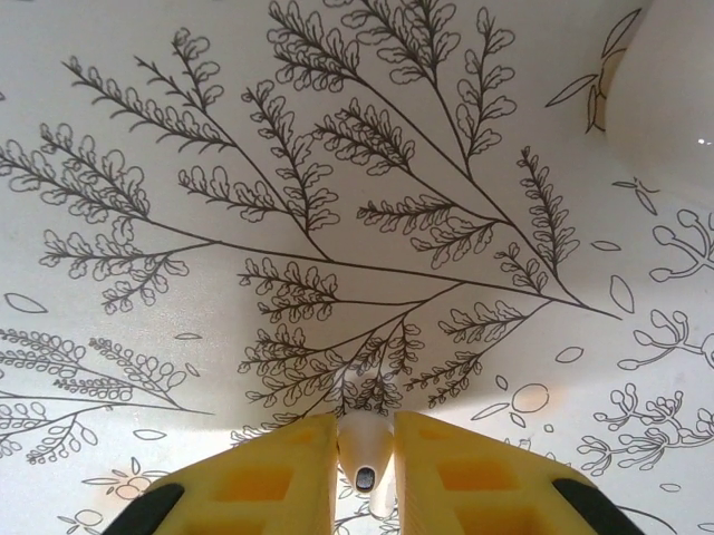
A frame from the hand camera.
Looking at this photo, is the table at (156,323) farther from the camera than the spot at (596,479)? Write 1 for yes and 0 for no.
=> 0
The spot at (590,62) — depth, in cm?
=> 7 centimetres
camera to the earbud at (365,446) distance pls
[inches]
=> 4 inches
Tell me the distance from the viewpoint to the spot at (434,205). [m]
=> 0.08 metres
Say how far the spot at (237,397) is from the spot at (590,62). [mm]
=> 93 millimetres
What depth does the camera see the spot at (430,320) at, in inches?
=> 4 inches
